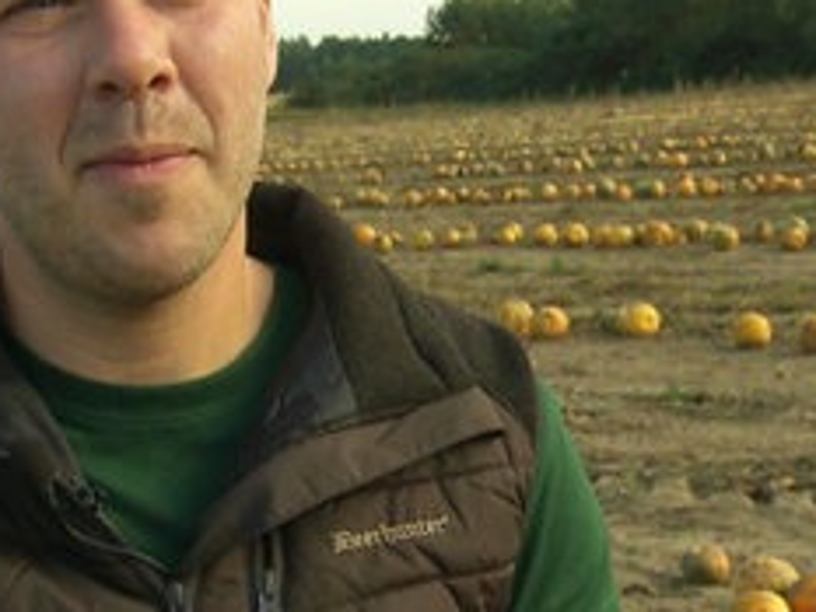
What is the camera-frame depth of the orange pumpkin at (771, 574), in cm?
501.8
